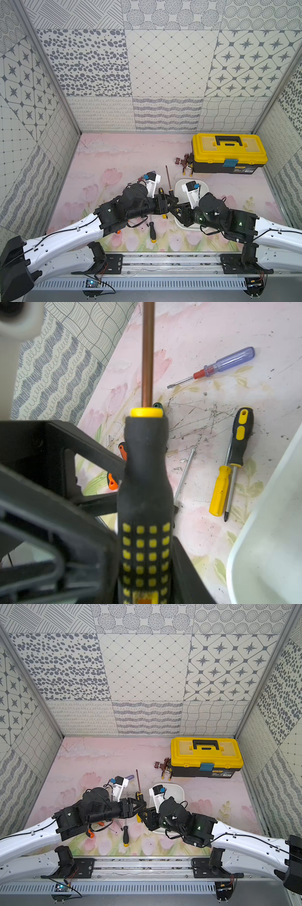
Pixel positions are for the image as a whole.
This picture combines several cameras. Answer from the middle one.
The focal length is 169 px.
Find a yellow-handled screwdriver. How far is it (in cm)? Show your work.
Pixel: (220, 490)
Edges: (214, 515), (231, 448)
Apparent size = sqrt((231 - 214)^2 + (515 - 448)^2) = 69 px
Actual size: about 9.8 cm
Depth = focal length * actual size / apparent size = 169 * 9.8 / 69 = 24.0 cm
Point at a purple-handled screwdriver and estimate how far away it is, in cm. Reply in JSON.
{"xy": [229, 358], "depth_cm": 30.4}
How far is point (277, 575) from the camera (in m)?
0.19
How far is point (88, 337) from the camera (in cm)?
60.8
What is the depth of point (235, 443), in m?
0.25
